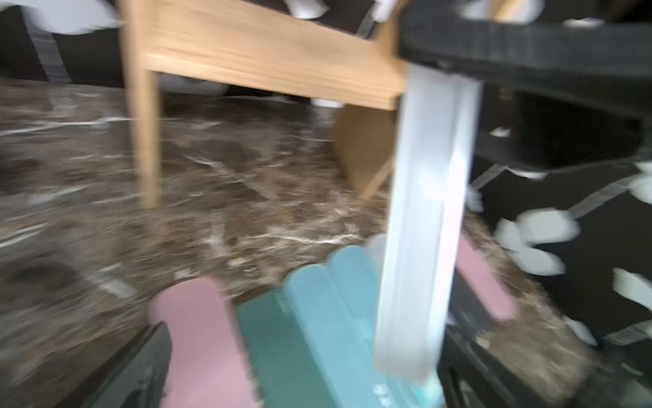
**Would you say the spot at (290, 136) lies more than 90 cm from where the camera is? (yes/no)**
no

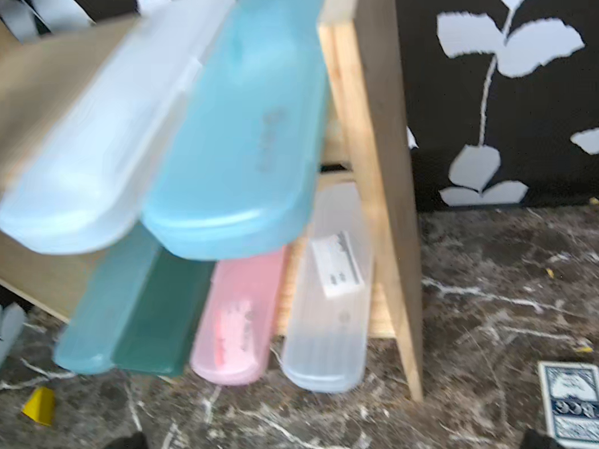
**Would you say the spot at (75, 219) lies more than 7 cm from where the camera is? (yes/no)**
yes

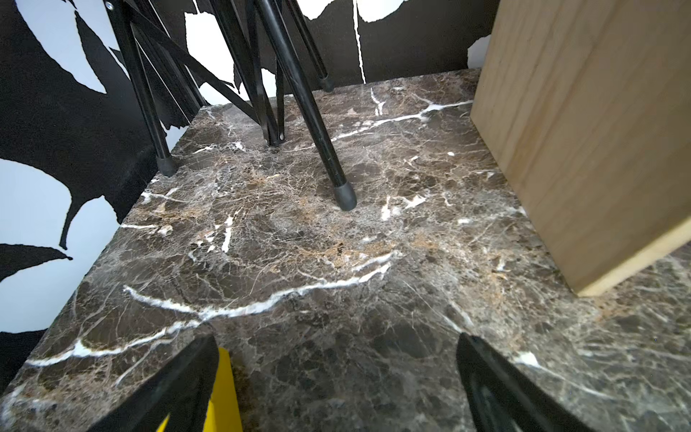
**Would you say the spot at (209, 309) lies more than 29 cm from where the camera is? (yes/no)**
no

